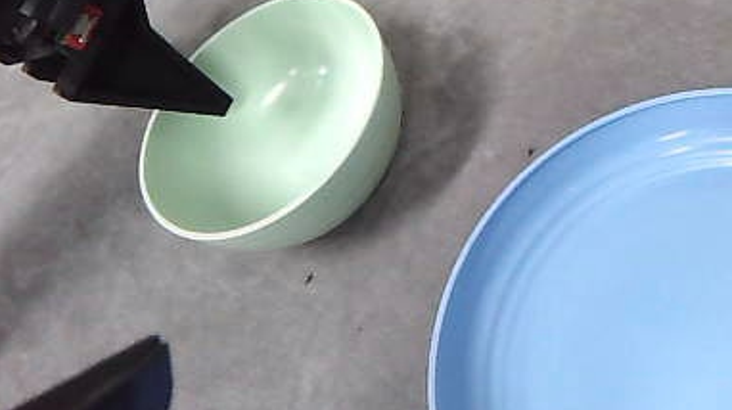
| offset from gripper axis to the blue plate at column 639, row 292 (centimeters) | right: 5.7, down: 9.6 |
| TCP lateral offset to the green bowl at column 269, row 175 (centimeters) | left: 11.5 |
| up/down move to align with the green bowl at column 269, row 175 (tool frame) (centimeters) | down: 10.3 |
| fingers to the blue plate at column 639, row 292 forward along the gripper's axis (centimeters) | 18.3 |
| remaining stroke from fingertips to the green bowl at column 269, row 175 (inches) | 12.4 |
